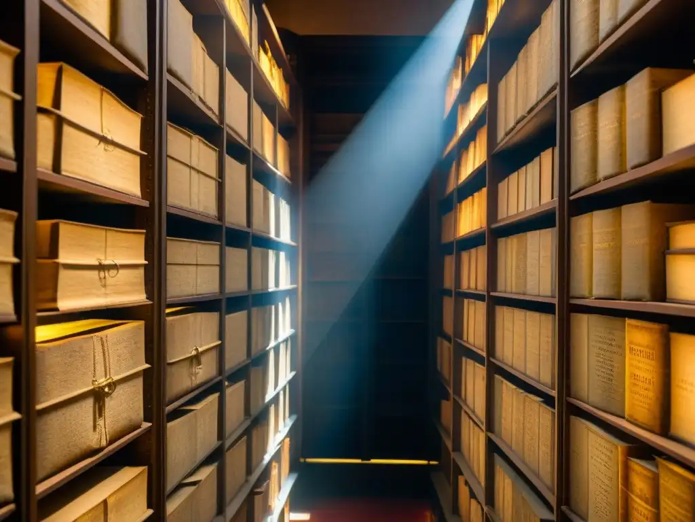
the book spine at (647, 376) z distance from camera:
1.97 metres
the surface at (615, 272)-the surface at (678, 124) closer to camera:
the surface at (678, 124)
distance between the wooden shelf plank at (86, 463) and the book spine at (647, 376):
1.57 metres
